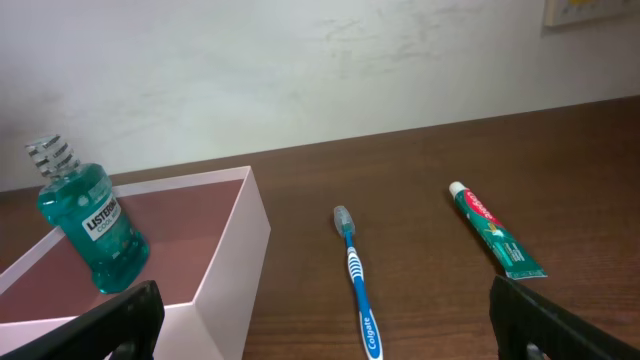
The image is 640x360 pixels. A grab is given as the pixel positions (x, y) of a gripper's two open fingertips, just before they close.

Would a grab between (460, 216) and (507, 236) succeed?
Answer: No

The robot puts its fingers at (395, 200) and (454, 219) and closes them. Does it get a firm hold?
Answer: No

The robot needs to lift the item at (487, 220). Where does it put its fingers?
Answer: [[463, 232], [505, 225]]

